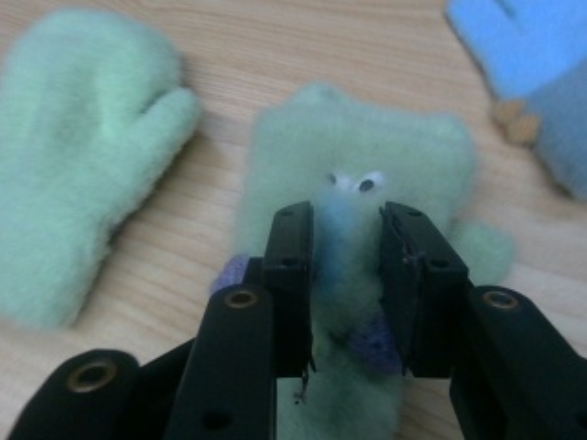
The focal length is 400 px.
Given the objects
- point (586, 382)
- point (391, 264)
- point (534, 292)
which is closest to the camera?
point (586, 382)

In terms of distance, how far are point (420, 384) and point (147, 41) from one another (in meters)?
0.146

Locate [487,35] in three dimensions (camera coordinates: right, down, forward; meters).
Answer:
(0.077, -0.074, 0.155)

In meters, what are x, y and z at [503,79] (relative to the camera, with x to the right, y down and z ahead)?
(0.079, -0.053, 0.146)

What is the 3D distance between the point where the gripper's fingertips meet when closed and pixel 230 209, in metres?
0.047

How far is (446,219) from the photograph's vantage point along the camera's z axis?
0.104 metres

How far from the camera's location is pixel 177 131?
13.4cm

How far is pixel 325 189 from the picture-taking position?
4.41 inches

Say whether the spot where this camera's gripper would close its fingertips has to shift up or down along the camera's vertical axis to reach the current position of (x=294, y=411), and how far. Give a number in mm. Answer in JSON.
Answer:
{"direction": "down", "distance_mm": 36}

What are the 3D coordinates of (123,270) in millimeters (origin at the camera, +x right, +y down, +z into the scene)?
(-57, 17, 137)

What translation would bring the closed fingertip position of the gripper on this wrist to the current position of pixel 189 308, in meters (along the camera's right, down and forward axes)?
(-0.046, 0.022, 0.017)

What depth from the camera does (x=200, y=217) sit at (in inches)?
5.58

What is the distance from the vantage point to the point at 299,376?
0.251ft

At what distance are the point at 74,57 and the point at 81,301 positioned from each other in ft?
0.282

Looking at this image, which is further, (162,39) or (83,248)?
(162,39)

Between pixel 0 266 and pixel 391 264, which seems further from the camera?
pixel 0 266

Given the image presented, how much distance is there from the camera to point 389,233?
91mm

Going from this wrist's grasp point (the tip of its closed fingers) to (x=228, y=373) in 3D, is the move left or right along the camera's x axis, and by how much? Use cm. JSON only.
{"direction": "left", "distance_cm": 2.2}

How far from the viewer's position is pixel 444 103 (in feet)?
0.495

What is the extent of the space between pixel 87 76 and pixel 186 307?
0.087 meters

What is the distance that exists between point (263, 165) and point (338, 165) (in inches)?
0.94

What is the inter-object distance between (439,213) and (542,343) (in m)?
0.050

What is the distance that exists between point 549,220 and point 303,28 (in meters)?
0.125

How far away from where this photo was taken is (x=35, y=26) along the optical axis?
0.154 meters

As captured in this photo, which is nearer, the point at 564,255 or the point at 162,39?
the point at 564,255

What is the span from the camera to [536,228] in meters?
0.128

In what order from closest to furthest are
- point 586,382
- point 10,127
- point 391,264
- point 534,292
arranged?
point 586,382 → point 391,264 → point 534,292 → point 10,127
